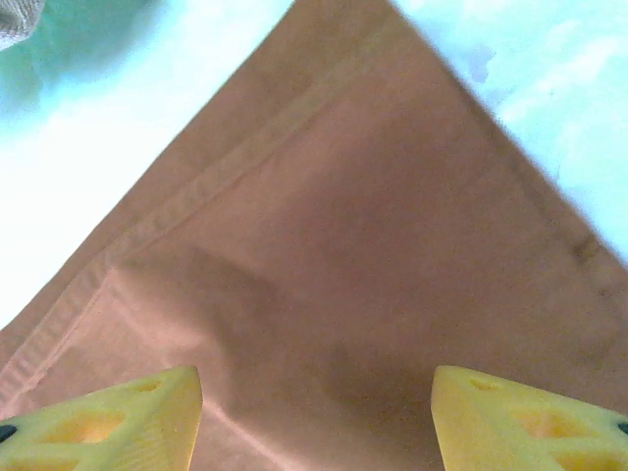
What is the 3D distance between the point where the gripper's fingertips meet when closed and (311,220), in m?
0.087

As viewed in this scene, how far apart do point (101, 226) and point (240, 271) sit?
0.251ft

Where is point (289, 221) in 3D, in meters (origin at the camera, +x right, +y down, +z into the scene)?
(-0.011, -0.008, 0.170)

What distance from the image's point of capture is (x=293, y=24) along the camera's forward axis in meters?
0.153

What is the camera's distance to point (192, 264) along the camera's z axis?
18.5 cm

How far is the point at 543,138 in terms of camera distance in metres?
0.143

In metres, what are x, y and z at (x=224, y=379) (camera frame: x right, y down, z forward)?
(-0.045, 0.071, 0.194)

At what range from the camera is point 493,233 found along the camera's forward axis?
6.03 inches

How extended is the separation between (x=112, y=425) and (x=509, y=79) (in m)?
0.160

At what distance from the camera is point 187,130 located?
17.2cm

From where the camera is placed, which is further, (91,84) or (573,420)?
(91,84)

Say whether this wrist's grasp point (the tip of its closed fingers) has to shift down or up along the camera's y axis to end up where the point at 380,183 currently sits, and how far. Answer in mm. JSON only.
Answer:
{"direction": "up", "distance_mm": 58}

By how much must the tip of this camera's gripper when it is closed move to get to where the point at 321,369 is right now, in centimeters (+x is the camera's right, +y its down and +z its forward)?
(0.3, 2.6, 8.9)

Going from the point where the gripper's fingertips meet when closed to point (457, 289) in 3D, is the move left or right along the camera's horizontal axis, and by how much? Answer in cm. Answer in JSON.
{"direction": "right", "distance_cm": 5.9}

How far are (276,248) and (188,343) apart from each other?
70mm

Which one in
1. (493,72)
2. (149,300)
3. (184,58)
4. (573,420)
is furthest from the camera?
(149,300)

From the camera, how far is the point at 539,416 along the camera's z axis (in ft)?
0.234

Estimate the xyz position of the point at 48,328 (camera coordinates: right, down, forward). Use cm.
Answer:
(-14.9, 5.0, 21.4)

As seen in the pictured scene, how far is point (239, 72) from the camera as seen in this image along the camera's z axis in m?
0.162

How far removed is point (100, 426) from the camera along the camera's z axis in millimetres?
72

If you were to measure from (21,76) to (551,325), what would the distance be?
0.872 feet

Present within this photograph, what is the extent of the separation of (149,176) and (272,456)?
15.2cm

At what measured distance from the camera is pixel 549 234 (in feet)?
0.487

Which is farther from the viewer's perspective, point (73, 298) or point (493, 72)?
point (73, 298)

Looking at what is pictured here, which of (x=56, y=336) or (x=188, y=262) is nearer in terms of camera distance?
(x=188, y=262)

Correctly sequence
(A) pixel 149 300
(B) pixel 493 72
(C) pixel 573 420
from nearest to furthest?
(C) pixel 573 420 < (B) pixel 493 72 < (A) pixel 149 300

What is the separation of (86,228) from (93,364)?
0.254 ft
